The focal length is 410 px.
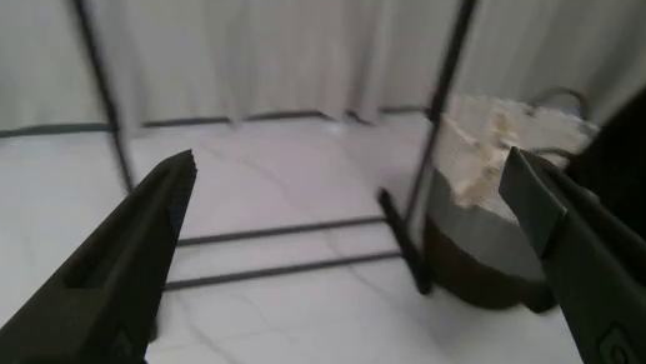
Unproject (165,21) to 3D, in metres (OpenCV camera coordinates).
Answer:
(-0.538, -0.547, 1.365)

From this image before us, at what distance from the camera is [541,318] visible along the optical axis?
3.581 ft

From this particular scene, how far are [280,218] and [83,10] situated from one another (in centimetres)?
81.6

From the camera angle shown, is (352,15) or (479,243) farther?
(352,15)

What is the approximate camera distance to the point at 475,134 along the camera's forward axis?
3.669 feet

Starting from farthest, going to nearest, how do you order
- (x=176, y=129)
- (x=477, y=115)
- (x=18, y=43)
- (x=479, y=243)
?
1. (x=176, y=129)
2. (x=18, y=43)
3. (x=477, y=115)
4. (x=479, y=243)

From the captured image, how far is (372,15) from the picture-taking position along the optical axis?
146.8 cm

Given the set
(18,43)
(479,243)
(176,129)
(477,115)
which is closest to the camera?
(479,243)

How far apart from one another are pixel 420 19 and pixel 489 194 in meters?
0.942

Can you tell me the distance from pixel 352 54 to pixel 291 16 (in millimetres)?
271

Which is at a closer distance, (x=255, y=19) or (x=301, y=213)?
(x=301, y=213)

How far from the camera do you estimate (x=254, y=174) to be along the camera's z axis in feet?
4.690

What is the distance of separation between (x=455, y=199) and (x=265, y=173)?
742mm

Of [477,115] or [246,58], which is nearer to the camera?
[477,115]

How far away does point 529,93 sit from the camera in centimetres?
193.4

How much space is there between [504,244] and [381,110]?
100.0 cm

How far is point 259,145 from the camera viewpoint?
1.554m

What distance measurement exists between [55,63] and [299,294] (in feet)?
3.705

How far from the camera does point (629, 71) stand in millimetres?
1537

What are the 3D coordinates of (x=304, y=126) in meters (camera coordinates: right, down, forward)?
(-0.078, -0.226, 1.676)

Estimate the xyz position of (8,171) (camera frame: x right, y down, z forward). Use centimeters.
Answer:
(-104.1, -3.3, 131.6)

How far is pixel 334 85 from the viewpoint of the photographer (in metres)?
1.631

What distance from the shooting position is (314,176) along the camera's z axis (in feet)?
4.770
